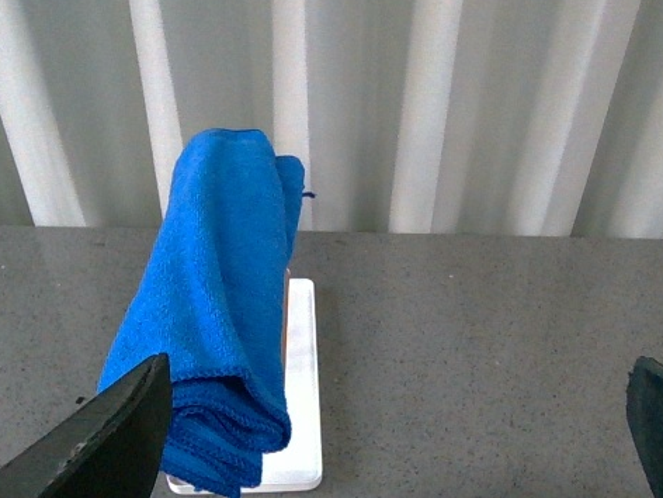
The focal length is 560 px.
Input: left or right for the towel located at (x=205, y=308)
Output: left
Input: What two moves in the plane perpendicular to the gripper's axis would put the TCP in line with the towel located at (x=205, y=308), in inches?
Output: left 3.0 in, down 3.5 in
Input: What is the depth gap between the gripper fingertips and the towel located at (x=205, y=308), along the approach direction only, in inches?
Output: approx. 5.8 in
